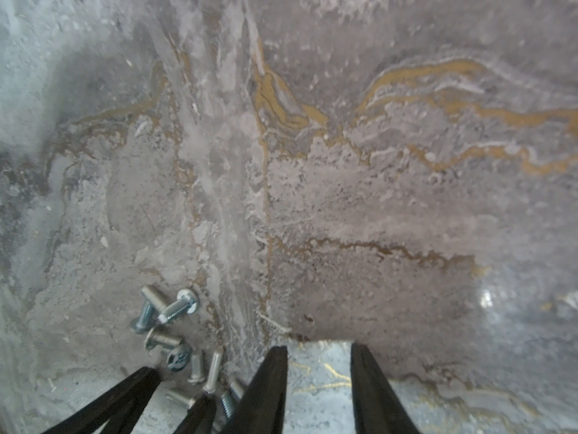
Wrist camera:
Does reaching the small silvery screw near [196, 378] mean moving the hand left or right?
Left
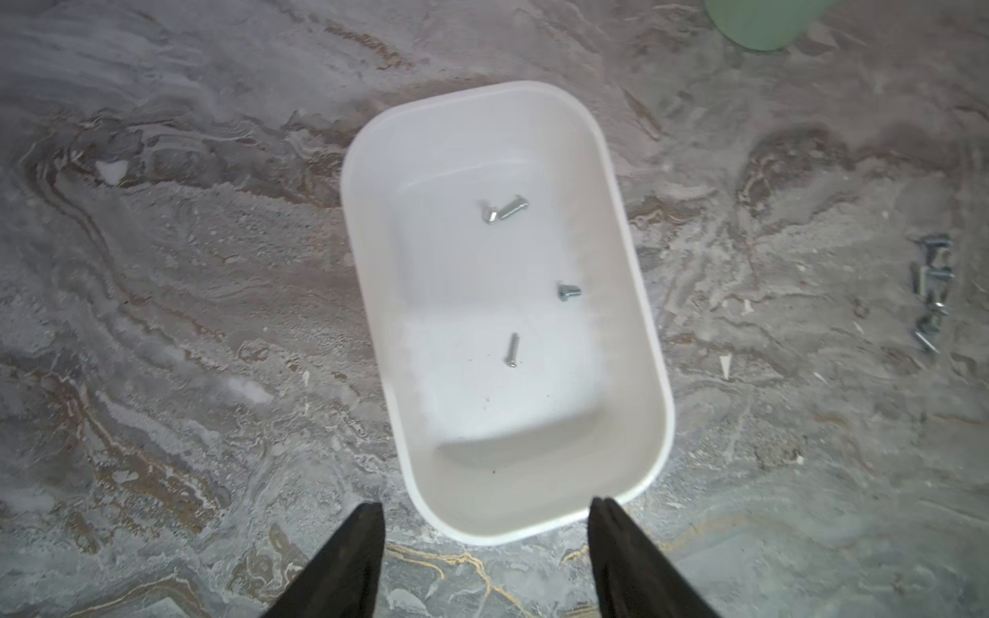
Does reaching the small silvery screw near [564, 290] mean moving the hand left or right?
Right
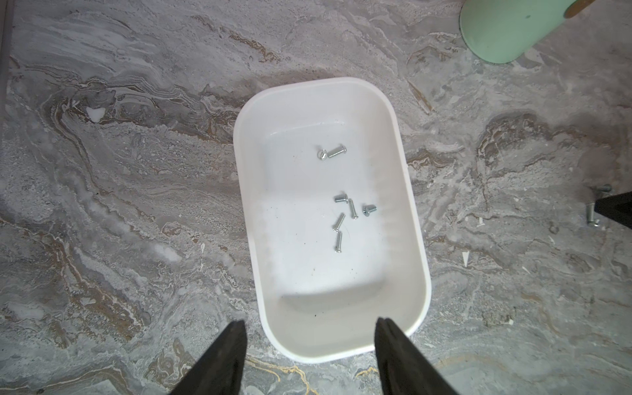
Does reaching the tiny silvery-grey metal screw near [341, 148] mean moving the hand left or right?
Right
